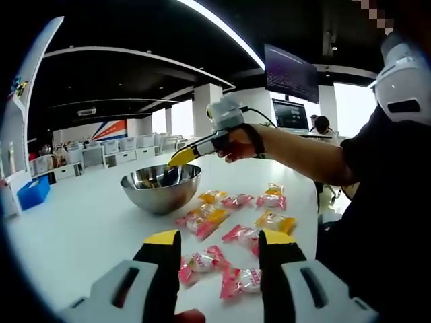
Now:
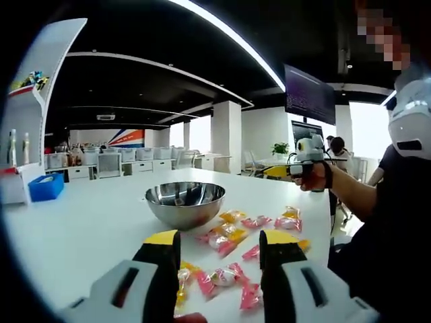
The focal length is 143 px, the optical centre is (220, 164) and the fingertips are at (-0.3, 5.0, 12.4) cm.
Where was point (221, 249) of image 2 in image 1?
[200, 231]
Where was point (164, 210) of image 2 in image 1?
[141, 194]
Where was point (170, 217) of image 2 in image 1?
[148, 201]
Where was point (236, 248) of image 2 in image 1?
[215, 230]
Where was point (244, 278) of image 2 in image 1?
[224, 263]
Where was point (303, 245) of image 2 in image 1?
[288, 224]
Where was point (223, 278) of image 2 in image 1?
[200, 263]
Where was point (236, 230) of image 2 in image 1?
[215, 210]
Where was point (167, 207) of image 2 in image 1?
[143, 191]
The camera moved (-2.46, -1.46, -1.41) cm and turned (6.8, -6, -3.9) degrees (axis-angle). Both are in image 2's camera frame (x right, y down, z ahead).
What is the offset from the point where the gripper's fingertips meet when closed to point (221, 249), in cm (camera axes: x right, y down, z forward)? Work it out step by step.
Match in image 1: (200, 231)
Lens distortion: too large to triangulate
Estimated depth ≈ 22.9 cm
Right of the camera ≈ 0.3 cm
Down from the camera ≈ 15.7 cm
Offset = (right, down, depth) − fingertips = (0.3, 15.7, 22.9) − (-0.3, 5.0, 12.4) = (0.6, 10.7, 10.5) cm
Between the fingers? no
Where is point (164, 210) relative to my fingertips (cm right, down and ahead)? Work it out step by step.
Match in image 1: (141, 194)
Lens distortion: too large to triangulate
Estimated depth ≈ 24.8 cm
Right of the camera ≈ -10.7 cm
Down from the camera ≈ 8.9 cm
Offset = (right, down, depth) − fingertips = (-10.7, 8.9, 24.8) − (-0.3, 5.0, 12.4) = (-10.4, 3.9, 12.4) cm
Between the fingers? no
